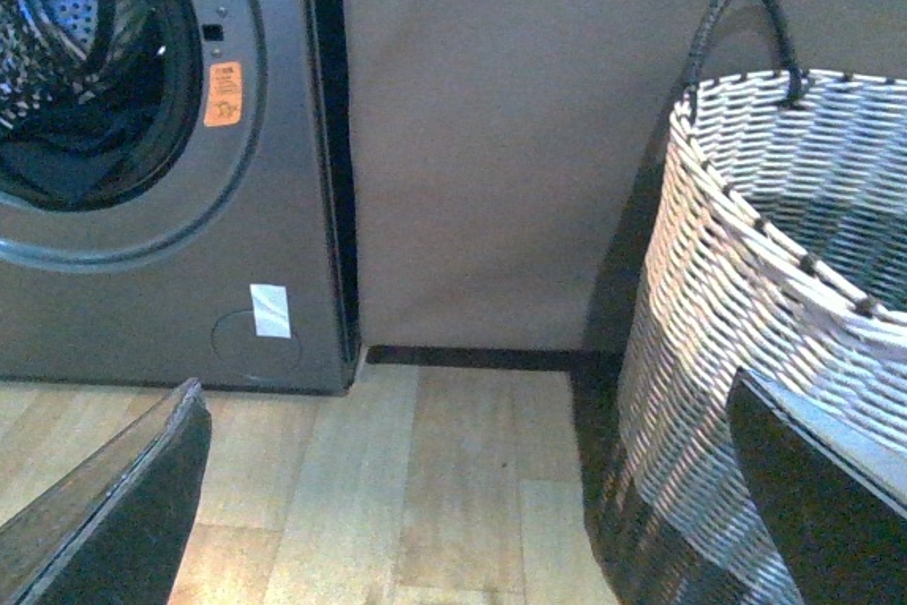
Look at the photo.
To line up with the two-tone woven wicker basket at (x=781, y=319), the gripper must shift right.
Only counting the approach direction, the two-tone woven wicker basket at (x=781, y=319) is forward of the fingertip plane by 21.4 cm.
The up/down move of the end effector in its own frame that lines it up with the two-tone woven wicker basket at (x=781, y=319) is 14.5 cm down.
